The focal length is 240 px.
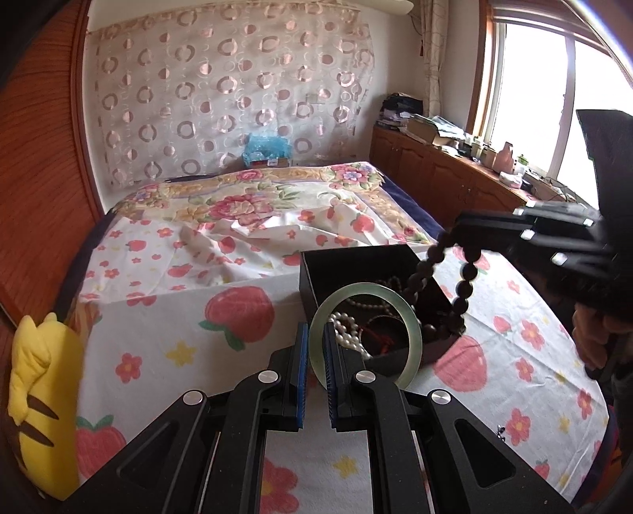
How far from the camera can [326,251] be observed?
0.247m

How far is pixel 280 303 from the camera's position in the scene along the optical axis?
26.5 centimetres

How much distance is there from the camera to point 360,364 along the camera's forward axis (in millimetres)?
86

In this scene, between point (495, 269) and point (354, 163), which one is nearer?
point (495, 269)

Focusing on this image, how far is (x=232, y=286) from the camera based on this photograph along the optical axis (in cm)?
27.6

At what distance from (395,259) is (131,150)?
205.9 cm

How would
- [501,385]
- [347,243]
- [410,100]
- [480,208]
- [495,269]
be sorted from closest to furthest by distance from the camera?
[501,385], [495,269], [347,243], [480,208], [410,100]

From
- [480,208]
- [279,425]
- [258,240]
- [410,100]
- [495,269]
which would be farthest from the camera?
[410,100]

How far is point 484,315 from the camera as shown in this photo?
26.7cm

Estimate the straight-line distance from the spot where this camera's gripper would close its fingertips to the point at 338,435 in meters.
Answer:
0.107

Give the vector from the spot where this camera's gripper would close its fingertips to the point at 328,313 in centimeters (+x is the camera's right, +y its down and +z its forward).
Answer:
(0.7, -1.0, 0.3)

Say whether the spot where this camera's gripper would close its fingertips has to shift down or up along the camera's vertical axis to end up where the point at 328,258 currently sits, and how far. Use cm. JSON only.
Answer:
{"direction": "up", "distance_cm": 4.5}

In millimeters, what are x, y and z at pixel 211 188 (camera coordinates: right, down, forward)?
(-516, -400, 1082)

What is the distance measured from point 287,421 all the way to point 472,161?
181.3 centimetres

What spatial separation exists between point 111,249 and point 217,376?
2.446 feet

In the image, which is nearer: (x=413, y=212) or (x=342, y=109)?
(x=413, y=212)

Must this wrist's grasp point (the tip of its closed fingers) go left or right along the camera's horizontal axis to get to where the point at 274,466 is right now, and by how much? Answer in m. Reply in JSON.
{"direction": "left", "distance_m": 0.031}

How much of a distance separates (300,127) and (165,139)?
108.5cm

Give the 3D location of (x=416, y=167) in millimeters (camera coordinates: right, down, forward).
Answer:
(758, -762, 1608)

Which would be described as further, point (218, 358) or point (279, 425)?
point (218, 358)

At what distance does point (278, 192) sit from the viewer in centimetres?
109.0

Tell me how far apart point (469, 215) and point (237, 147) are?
1960mm

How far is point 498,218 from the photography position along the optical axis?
0.121 m

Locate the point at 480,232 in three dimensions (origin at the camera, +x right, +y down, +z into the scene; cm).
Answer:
(9.6, -2.1, 11.8)

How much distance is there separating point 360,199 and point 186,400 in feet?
3.764

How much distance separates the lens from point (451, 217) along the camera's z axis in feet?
4.626

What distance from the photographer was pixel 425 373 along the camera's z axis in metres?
0.209
